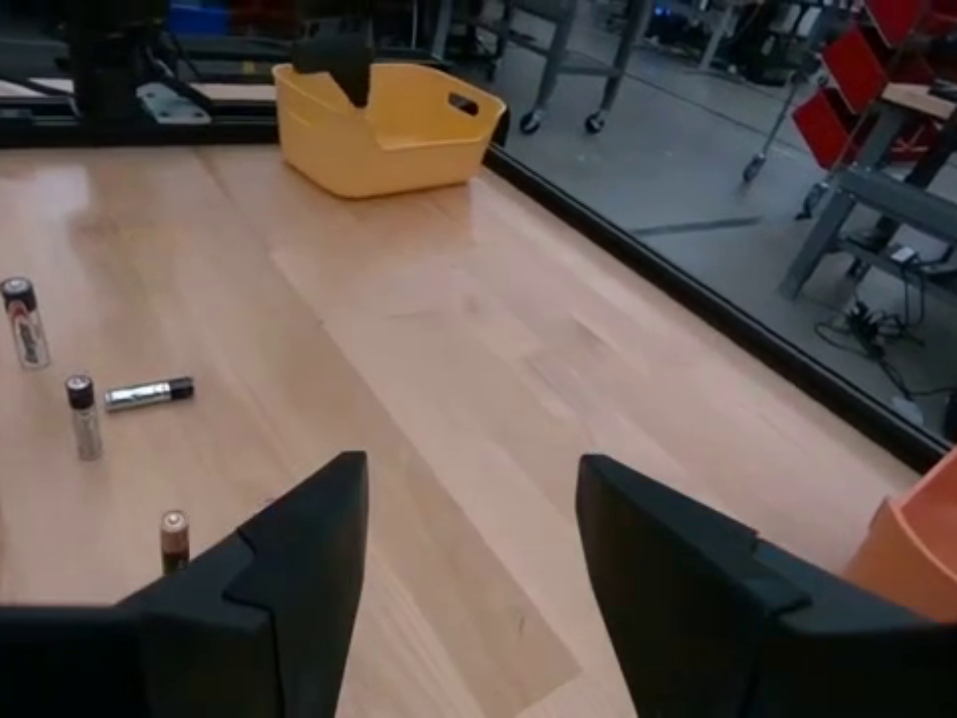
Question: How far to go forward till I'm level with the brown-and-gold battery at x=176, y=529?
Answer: Approximately 3.8 inches.

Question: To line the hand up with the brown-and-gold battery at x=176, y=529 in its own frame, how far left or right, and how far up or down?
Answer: It's 3.8 inches to the left and 3.1 inches down in the gripper's frame.

